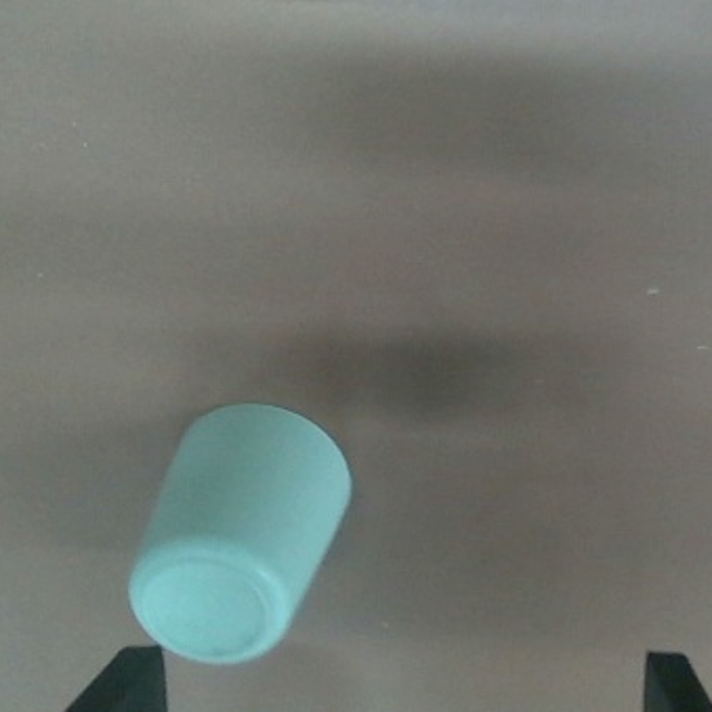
### the light blue cup at (255, 498), width
Answer in cm. Round it. Leave out the unit.
6

### The light blue cup at (255, 498) — how long is it, in cm? Round it. Leave out the unit.
10

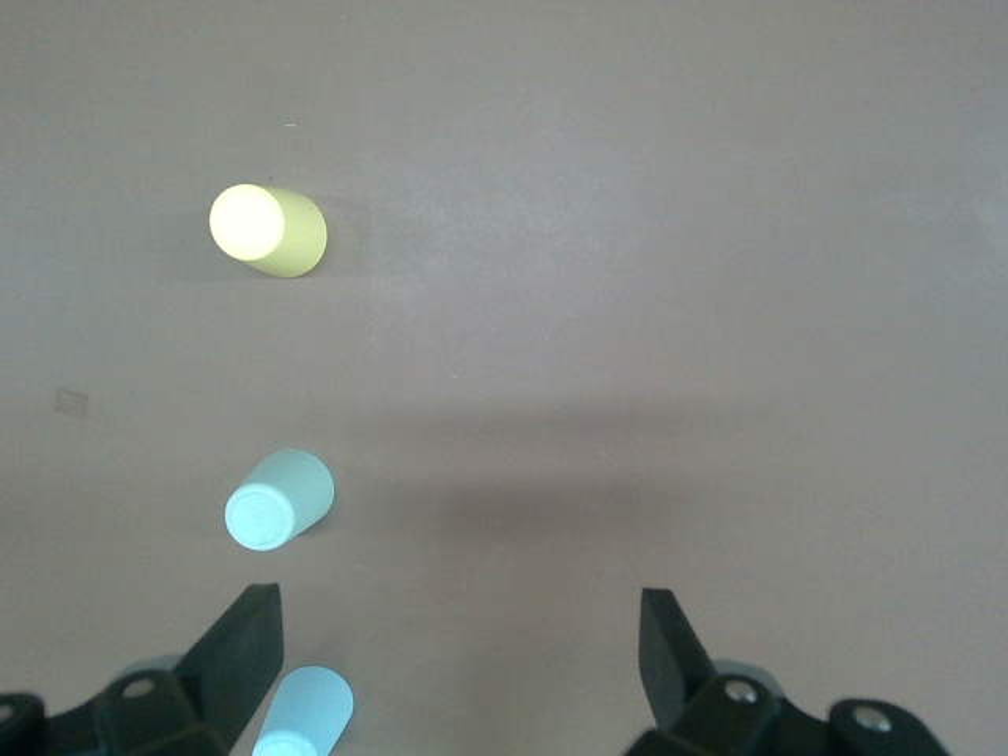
### the yellow cup at (268, 227), width
Answer in cm. Round it. Leave out the unit.
6

